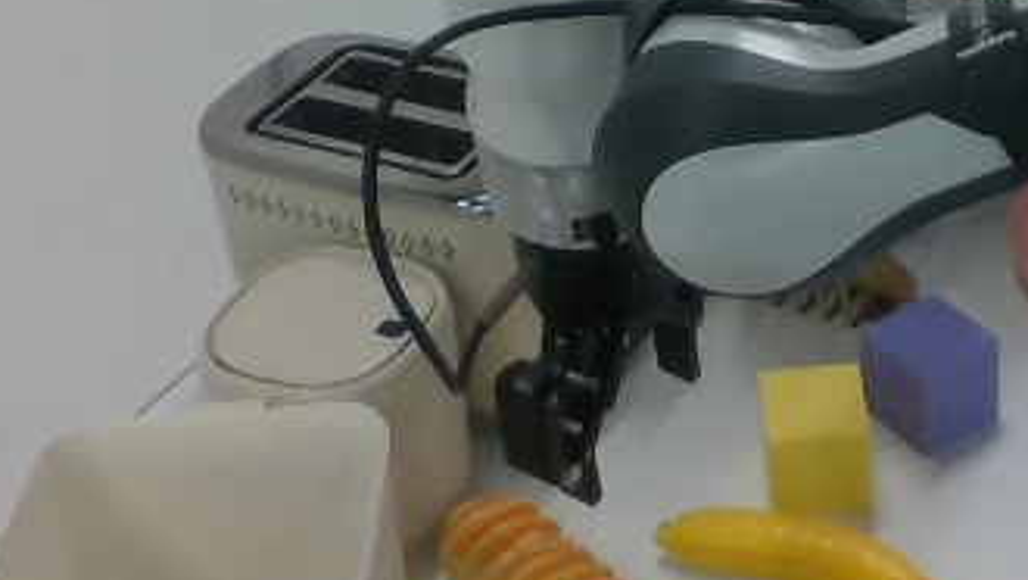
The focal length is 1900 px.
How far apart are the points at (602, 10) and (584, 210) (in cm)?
9.8
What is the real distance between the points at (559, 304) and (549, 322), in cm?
1.7
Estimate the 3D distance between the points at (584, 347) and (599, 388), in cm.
2.8
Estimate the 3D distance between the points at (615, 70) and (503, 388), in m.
0.175
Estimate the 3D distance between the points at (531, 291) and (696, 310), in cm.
11.6
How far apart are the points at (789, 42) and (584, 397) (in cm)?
28.2
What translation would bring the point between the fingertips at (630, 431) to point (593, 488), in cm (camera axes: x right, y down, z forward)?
-1.7, 1.9, -4.0
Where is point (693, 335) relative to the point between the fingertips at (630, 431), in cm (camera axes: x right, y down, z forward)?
3.0, -4.7, -0.3
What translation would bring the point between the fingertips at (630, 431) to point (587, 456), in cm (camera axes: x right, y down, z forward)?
-1.9, 0.1, -6.2
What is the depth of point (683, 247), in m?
0.628
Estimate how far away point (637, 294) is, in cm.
80.2
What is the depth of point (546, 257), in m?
0.797
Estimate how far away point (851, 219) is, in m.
0.619
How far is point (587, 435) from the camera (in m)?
0.852
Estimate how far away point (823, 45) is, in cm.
62.6
